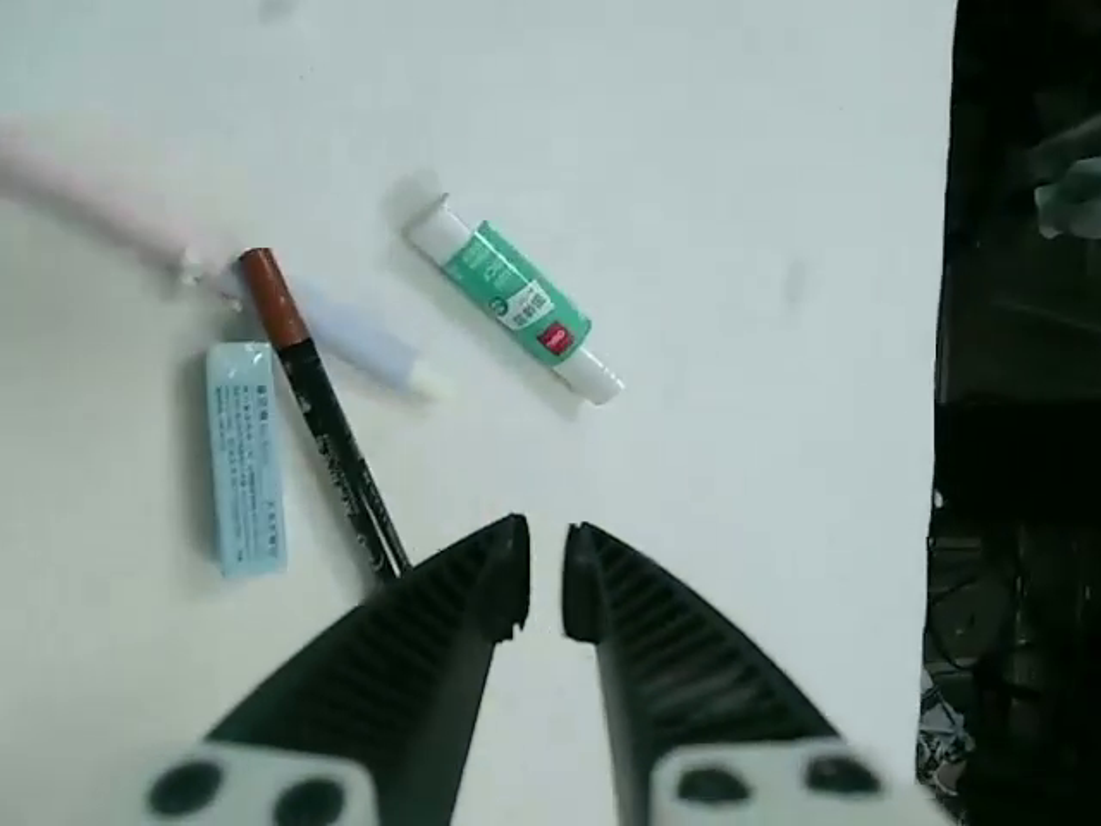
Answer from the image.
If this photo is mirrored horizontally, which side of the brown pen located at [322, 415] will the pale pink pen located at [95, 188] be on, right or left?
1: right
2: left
1
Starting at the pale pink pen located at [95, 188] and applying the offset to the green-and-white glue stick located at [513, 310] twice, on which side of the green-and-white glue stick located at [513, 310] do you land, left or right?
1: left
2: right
2
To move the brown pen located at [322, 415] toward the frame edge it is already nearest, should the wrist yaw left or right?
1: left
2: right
2
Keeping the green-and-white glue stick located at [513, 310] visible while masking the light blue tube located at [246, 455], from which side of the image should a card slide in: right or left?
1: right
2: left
2
